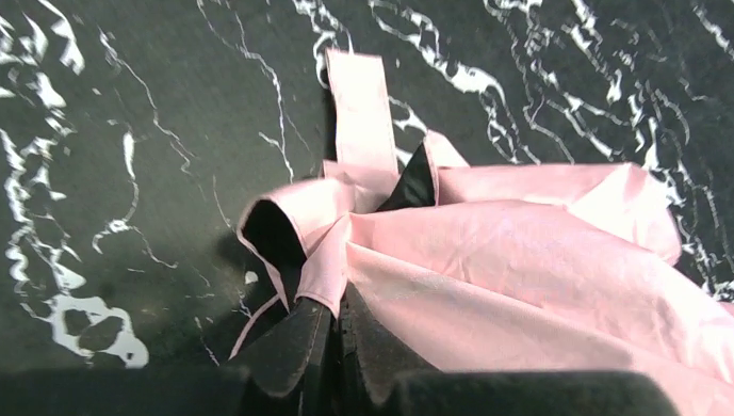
camera-to-flat pink strap at pixel (361,109) minus camera-to-point (713,312)?
[A] 5.1 centimeters
[B] 2.7 centimeters
-> A
How far from the camera would you say point (359,336) is?
[A] 37.3 centimeters
[B] 9.3 centimeters
[C] 18.6 centimeters
[D] 74.8 centimeters
-> B
which one closer to camera, point (381,69) or point (527,193)?
[A] point (527,193)
[B] point (381,69)
-> A
Point (701,264) and point (343,110): which is further from the camera?
[A] point (701,264)
[B] point (343,110)
-> A
What is the distance between the camera and point (533,253)?
[A] 16.8 centimeters
[B] 104.0 centimeters
[C] 56.6 centimeters
[D] 30.8 centimeters
-> A
Estimate the true distance between point (343,110) and the flat pink strap at pixel (361,109).
-> 1.0 centimeters
